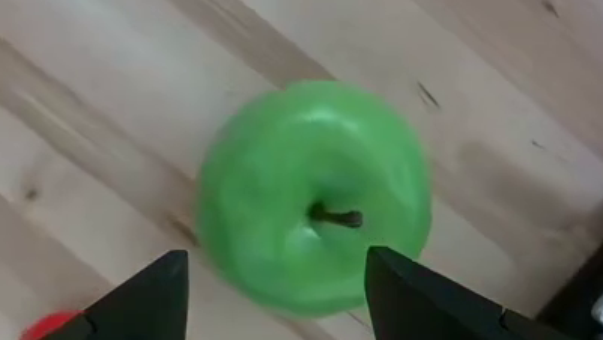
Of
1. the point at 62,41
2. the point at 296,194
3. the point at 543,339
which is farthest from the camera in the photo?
the point at 62,41

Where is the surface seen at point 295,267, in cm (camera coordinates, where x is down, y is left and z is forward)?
(2.9, 0.2, 14.4)

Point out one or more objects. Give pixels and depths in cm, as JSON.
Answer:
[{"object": "green apple", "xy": [312, 196], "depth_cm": 14.3}]

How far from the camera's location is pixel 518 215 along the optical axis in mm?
219

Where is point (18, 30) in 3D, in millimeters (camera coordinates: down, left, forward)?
(-60, 121, 199)

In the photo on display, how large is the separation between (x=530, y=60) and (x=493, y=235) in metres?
0.074

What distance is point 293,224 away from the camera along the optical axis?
0.467 feet

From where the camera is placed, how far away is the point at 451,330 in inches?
2.91

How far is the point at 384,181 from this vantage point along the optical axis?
0.143m

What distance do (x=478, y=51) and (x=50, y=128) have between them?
0.605 feet

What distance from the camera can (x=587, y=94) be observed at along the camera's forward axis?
21.8 centimetres

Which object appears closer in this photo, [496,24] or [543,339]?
[543,339]

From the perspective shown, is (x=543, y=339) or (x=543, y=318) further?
(x=543, y=318)

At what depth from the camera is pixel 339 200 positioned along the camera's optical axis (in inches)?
5.63

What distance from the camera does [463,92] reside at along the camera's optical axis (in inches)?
8.43

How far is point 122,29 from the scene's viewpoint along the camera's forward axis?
0.202m

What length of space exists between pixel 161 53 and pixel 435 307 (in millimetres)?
165
